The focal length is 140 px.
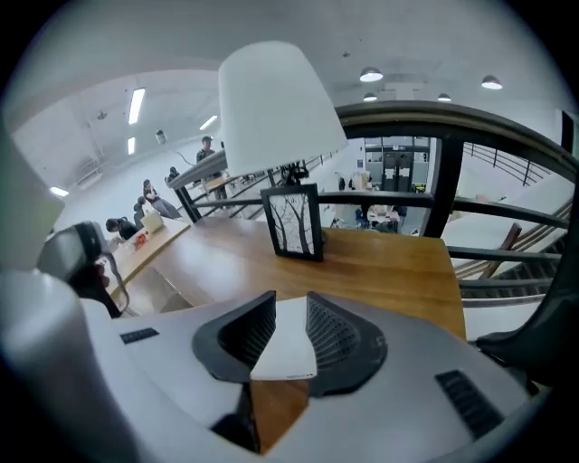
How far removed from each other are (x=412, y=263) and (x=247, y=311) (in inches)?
11.19

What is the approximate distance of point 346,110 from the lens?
0.743 feet

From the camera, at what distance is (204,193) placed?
115.6 centimetres

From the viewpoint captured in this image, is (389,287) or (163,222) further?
(163,222)

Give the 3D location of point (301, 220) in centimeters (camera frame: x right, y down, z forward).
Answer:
(2.0, -1.4, 24.7)

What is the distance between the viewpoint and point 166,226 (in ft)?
2.533

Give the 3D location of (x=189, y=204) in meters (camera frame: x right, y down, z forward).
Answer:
(-0.799, -0.181, 0.936)

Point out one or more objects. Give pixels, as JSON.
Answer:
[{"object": "tissue pack", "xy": [284, 351]}]

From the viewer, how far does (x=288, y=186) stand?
230 millimetres

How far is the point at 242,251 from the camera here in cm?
36.1

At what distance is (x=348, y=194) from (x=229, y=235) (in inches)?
16.01

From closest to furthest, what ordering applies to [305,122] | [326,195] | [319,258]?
[305,122] → [319,258] → [326,195]

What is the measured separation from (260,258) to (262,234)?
0.097m

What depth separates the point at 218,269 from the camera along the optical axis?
1.064ft

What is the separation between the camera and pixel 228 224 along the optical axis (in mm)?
534

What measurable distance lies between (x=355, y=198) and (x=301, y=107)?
28.7cm

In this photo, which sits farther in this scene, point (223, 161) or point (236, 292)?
point (223, 161)

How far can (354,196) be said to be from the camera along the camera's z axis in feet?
1.161
